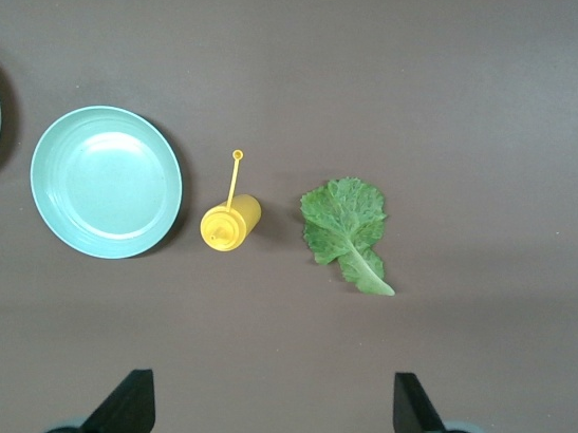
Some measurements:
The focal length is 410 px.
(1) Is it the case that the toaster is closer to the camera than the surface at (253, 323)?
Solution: can't see any toaster
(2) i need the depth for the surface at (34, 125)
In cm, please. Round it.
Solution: 56 centimeters
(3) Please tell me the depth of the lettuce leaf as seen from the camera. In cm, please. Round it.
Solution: 54 centimeters
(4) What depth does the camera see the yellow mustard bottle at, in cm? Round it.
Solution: 41 centimeters
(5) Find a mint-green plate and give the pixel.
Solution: (107, 182)
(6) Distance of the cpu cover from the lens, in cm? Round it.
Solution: not visible
